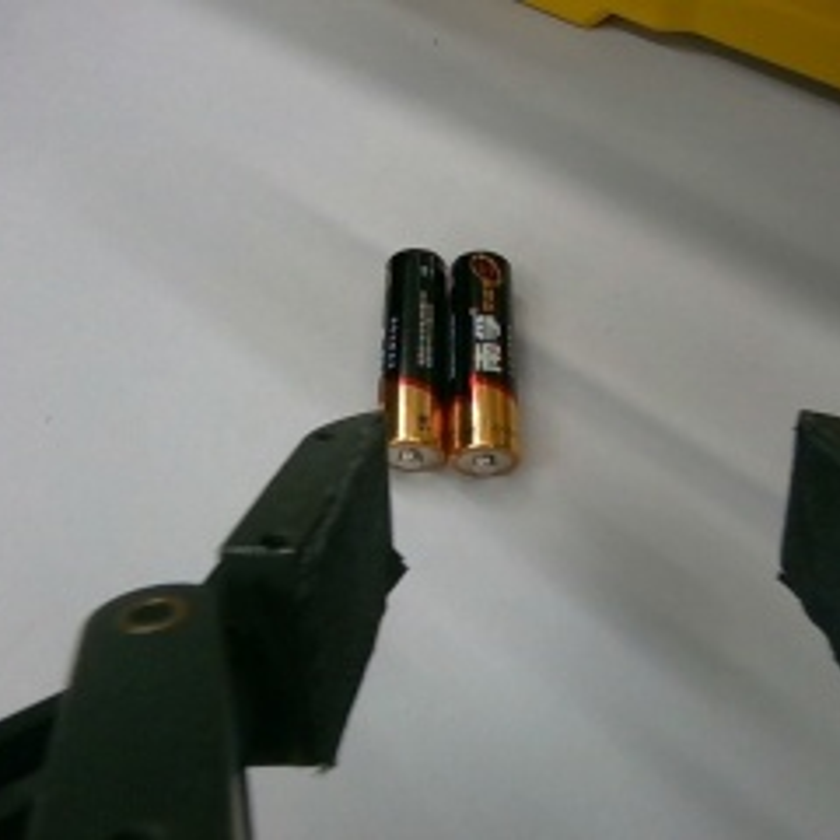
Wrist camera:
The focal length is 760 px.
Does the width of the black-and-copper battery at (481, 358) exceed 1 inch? No.
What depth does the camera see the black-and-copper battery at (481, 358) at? 155 millimetres.
